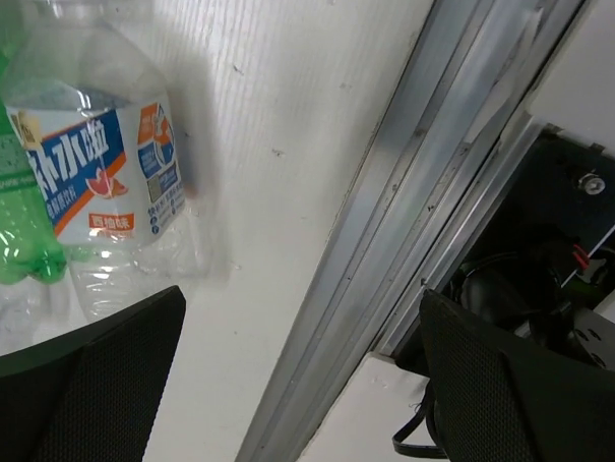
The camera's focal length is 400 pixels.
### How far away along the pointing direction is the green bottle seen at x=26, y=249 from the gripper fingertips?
About 7 cm.

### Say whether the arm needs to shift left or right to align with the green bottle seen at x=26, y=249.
Left.

